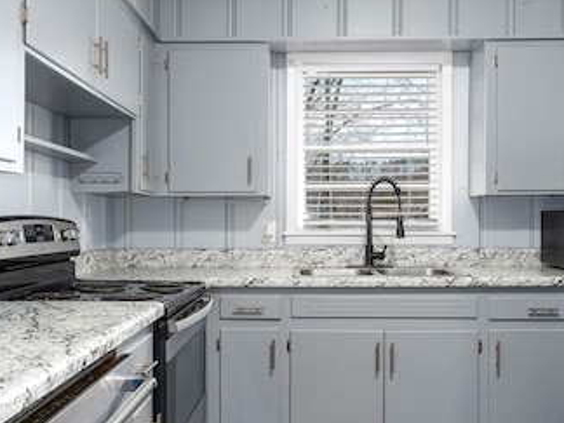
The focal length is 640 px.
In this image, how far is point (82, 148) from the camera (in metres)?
2.95

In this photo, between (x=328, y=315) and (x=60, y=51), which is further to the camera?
(x=328, y=315)

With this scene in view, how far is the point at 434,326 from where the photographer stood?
286cm

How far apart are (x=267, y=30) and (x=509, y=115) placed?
1.28 meters

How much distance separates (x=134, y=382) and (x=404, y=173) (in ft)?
7.69

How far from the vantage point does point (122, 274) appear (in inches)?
125

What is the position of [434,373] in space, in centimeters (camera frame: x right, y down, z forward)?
(68, 73, 285)

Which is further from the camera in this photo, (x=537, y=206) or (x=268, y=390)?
(x=537, y=206)

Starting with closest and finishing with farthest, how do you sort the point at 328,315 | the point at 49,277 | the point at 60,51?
the point at 60,51 < the point at 49,277 < the point at 328,315

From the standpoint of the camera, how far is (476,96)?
3.37 meters

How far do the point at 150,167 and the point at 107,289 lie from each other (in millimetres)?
1057

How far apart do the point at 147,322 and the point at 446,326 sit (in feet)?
5.30

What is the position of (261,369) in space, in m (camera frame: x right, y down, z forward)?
(-0.09, 0.72, 2.87)

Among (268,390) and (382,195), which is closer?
(268,390)

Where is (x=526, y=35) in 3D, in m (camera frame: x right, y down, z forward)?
(1.22, -0.87, 3.19)

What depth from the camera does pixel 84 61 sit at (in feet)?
7.18

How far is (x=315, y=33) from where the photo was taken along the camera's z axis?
324 cm

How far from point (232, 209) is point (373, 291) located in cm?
100

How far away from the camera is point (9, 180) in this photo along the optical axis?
2284 millimetres

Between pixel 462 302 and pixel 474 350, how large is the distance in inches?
8.9

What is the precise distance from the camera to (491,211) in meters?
3.45

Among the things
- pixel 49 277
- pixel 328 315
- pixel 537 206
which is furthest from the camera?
pixel 537 206

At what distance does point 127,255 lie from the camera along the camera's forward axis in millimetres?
3460
